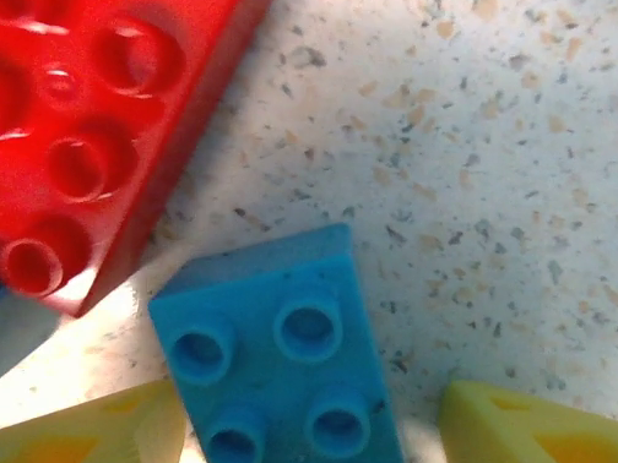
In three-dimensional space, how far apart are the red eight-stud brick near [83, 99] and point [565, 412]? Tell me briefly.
About 8 cm, straight-line.
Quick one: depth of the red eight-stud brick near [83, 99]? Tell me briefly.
Approximately 6 cm.
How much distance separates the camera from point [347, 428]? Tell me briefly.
Approximately 7 cm.
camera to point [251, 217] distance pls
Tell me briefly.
That's 9 cm.
